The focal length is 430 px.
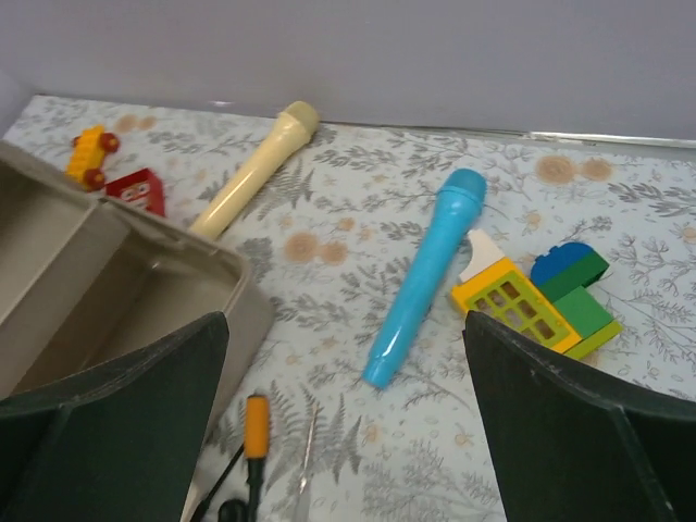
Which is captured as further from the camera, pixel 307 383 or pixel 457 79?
pixel 457 79

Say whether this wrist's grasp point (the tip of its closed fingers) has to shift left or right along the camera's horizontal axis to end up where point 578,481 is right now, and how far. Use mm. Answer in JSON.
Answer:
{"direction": "right", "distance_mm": 43}

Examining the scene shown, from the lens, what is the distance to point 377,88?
1.649 ft

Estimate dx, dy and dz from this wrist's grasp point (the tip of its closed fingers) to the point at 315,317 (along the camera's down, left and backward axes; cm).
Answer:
(3.4, 3.3, -29.8)

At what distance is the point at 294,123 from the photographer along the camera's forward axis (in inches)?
20.31

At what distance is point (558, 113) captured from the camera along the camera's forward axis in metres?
0.46

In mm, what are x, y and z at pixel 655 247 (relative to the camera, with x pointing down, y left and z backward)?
(-17, -292, -402)

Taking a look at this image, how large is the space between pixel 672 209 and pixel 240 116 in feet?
1.75

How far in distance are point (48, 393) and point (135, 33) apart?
1.964 feet

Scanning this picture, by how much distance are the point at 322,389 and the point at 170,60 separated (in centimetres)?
47.2

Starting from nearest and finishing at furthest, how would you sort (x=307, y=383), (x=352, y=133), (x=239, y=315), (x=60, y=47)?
(x=239, y=315), (x=307, y=383), (x=352, y=133), (x=60, y=47)

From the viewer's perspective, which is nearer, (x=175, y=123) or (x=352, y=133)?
(x=352, y=133)

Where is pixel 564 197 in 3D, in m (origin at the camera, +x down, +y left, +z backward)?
(-0.071, -0.227, -0.444)

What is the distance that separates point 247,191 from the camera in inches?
20.12

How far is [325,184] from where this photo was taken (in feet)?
1.70

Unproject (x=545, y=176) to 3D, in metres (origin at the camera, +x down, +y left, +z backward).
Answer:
(-0.096, -0.213, -0.459)

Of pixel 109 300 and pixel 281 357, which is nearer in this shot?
pixel 281 357

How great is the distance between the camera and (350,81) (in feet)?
1.65

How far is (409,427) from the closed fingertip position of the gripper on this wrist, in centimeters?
27.0

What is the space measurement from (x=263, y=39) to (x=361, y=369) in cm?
38.1

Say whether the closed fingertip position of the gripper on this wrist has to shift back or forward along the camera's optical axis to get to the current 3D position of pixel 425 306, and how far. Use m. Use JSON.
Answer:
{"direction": "forward", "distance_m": 0.253}

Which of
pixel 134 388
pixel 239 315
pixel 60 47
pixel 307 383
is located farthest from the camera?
pixel 60 47

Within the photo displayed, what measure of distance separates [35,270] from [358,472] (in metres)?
0.33

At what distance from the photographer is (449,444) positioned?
0.37 metres

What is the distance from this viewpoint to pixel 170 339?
0.11 m

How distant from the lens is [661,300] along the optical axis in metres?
0.38

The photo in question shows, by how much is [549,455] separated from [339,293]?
0.37m
